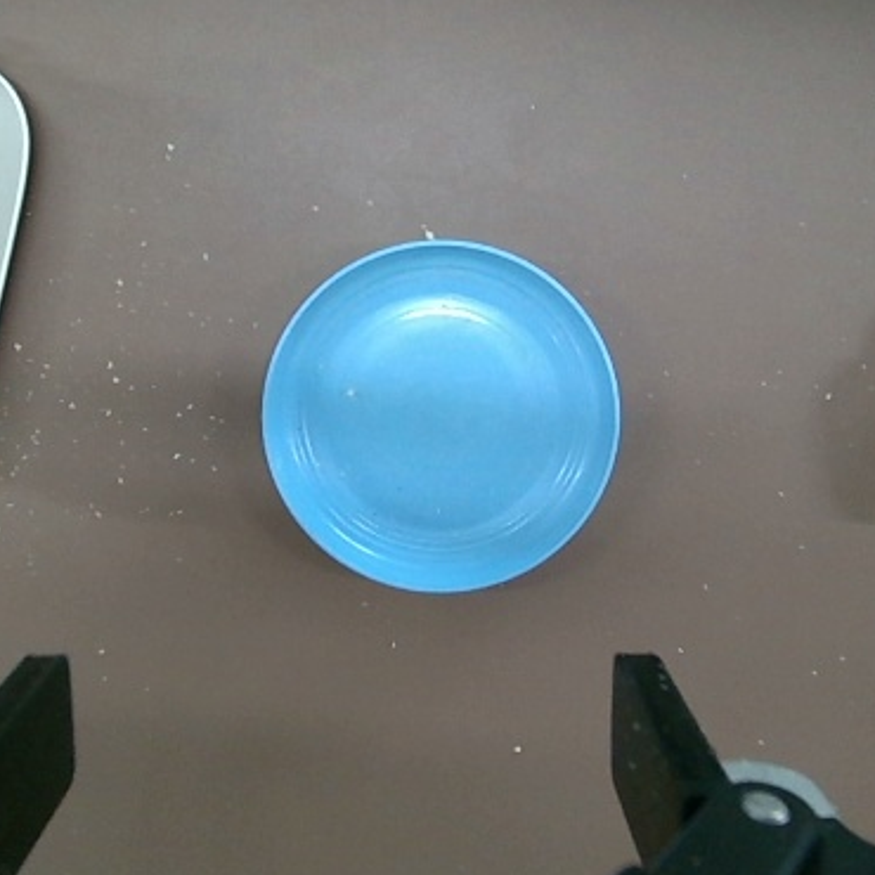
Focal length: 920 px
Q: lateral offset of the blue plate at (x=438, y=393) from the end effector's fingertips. 3.0 cm right, roughly.
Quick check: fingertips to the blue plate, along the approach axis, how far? 36.2 cm or so.
